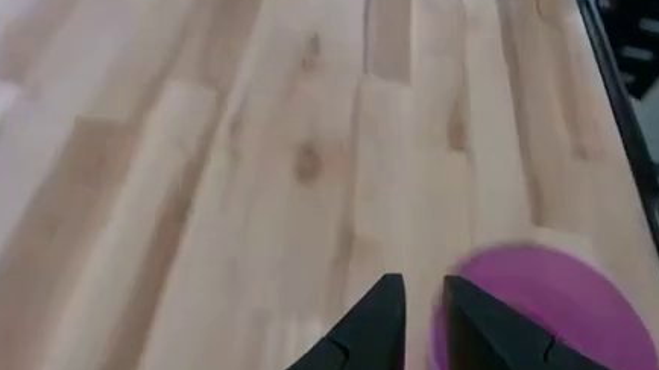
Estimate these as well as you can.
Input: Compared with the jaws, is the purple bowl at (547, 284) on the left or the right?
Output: right
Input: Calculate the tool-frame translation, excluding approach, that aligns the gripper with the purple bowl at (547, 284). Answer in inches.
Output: right: 3.5 in, down: 3.1 in
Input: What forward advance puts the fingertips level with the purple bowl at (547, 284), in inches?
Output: roughly 6.3 in
